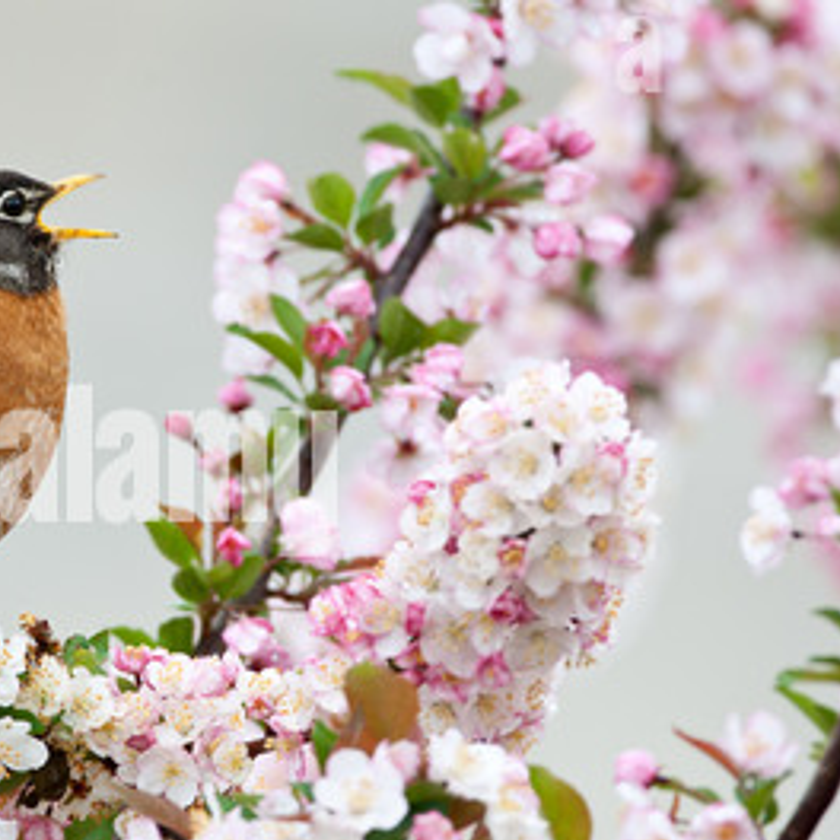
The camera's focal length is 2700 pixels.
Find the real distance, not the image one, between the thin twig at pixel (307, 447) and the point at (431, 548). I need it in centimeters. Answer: I'd say 11.9 centimeters.
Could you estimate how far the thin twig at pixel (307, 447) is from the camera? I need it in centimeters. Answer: Roughly 81.6 centimeters.
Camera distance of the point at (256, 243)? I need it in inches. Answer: The camera is 33.6 inches from the point at (256, 243).
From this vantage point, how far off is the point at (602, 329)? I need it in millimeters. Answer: Close to 1149 millimeters.
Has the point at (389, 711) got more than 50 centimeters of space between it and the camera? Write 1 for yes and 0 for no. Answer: 1
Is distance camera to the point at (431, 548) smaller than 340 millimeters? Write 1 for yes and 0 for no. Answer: 0
